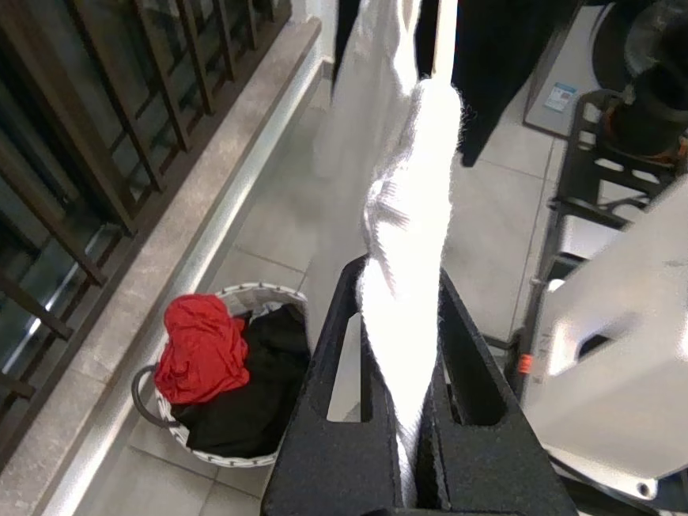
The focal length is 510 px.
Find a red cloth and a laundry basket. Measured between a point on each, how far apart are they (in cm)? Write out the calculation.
Red cloth: at (199, 370), depth ≈ 95.4 cm
Laundry basket: at (245, 297), depth ≈ 107.8 cm
Offset in the image plane ≈ 14.8 cm
Depth offset = 107.8 − 95.4 = 12.4 cm
Distance = √(offset in the image plane² + depth offset²) = √(14.8² + 12.4²) = 19.3 cm
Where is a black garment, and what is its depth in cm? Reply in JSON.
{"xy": [238, 424], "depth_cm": 94.8}
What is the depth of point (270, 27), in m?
1.45
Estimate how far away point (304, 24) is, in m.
1.52
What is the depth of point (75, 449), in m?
0.99
